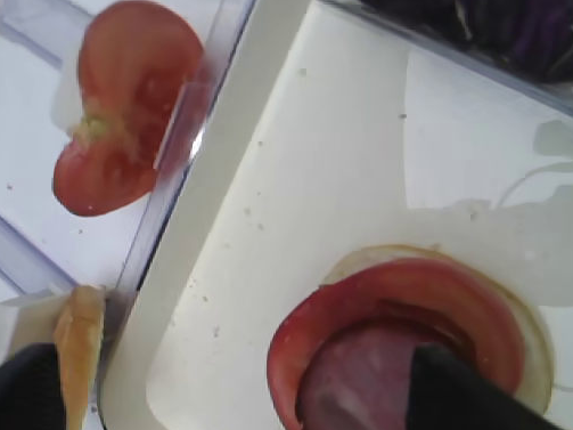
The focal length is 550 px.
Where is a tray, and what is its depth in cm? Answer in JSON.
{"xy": [363, 154], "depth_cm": 21.7}
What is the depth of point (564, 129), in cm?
18.1
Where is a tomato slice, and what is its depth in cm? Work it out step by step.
Location: (140, 51)
Edge pixels: (80, 214), (158, 5)
Size in the image = √((158 − 80)² + (214 − 5)²) = 223 px
True size ≈ 9.2 cm
Distance from the camera = focal length × true size / size in the image = 550 × 9.2 / 223 = 22.7 cm
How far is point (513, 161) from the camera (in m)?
0.19
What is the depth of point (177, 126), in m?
0.23
